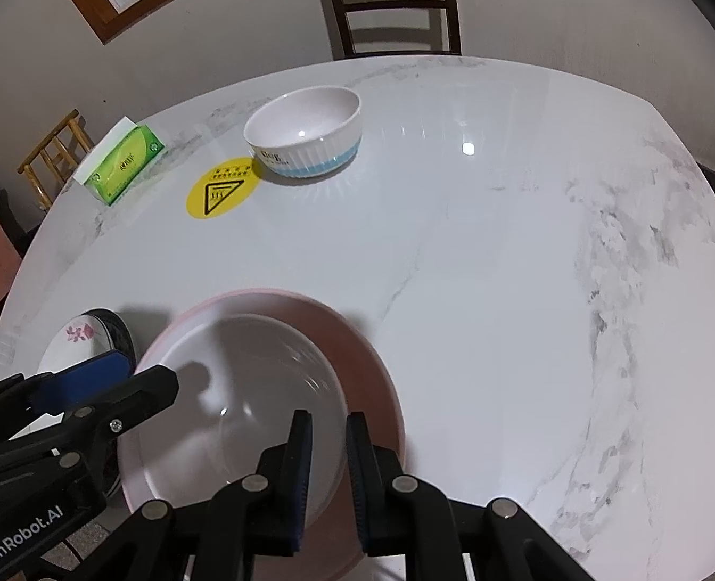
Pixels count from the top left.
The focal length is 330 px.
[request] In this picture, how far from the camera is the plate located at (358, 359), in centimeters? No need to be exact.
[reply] 13 centimeters.
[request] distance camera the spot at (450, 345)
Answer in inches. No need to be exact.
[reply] Maybe 8 inches.
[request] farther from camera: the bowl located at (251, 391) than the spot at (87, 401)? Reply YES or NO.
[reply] YES
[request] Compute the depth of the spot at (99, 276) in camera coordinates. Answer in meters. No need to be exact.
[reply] 0.32 meters.
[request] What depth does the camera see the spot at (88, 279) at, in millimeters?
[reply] Roughly 325 millimeters.
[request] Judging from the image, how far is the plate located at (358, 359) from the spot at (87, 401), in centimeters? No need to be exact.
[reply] roughly 11 centimeters
